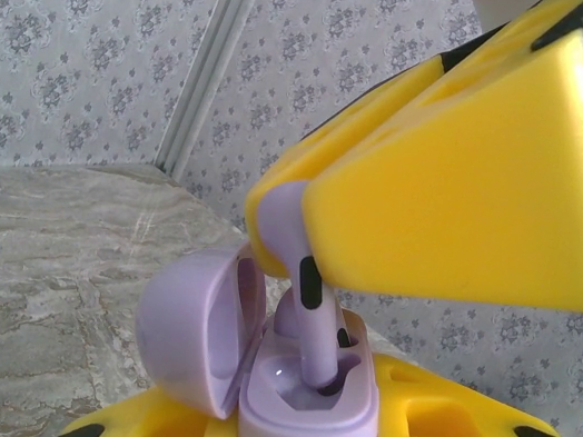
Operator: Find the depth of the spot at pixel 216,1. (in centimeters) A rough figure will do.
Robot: 74 centimeters
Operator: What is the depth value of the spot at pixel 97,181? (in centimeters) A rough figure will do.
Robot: 64 centimeters
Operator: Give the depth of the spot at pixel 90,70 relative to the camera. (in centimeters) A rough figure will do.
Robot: 62 centimeters
